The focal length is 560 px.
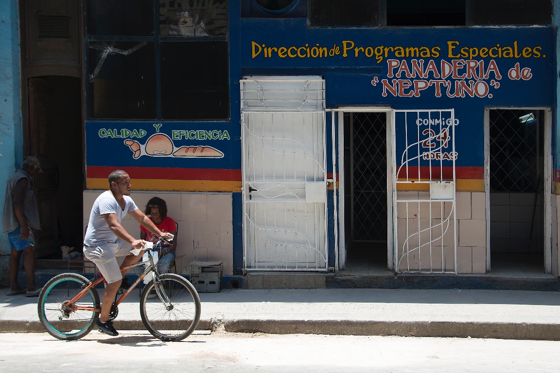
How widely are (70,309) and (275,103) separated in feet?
12.2

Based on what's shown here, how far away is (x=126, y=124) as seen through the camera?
787cm

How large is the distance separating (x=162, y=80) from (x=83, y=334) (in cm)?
362

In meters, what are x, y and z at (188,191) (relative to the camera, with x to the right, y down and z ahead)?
(-1.28, 0.06, 7.84)

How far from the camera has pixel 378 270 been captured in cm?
796

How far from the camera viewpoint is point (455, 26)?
7547 mm

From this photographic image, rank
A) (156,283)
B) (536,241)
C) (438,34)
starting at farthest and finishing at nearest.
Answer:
(536,241) > (438,34) > (156,283)

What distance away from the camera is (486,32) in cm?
750

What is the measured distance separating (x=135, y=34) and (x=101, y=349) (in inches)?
172

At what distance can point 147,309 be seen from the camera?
5.83m

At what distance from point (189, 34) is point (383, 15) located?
2.66 m

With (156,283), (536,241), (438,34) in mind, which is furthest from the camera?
(536,241)

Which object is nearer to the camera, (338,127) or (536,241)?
(338,127)

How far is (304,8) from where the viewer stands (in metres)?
7.65

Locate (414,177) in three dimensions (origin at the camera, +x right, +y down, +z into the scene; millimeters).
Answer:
(1834, -122, 7637)

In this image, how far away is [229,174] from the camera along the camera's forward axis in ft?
25.5

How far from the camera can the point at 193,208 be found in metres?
7.83

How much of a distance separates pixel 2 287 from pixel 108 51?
3.67m

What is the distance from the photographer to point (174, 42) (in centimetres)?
779

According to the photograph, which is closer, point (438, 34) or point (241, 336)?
point (241, 336)

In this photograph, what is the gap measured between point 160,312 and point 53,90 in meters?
4.74

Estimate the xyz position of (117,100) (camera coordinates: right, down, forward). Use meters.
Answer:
(-2.28, -1.21, 7.90)
